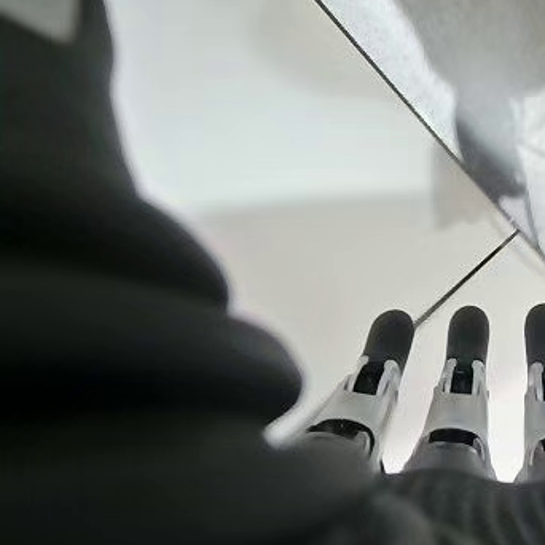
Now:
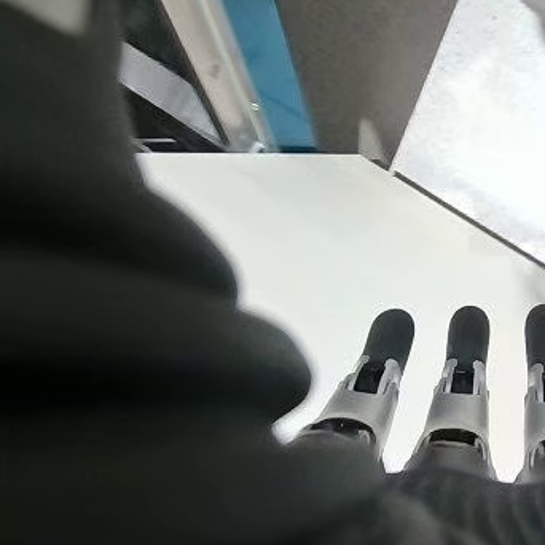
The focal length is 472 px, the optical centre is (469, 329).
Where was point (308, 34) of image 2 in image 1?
out of view
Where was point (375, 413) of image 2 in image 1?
on the gripper
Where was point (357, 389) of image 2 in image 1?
on the gripper
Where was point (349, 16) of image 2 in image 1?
out of view
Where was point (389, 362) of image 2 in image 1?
on the gripper
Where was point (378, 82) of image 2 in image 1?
out of view
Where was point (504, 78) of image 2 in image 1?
out of view
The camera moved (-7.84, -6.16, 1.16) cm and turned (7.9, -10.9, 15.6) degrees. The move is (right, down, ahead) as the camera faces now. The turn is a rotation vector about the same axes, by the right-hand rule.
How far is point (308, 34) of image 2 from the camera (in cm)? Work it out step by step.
Same point in image 1: out of view, so can't triangulate
Estimated depth: about 57.4 cm
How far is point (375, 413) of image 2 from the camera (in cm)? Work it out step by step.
Same point in image 1: it moves with the camera, so can't triangulate
Estimated depth: about 10.1 cm
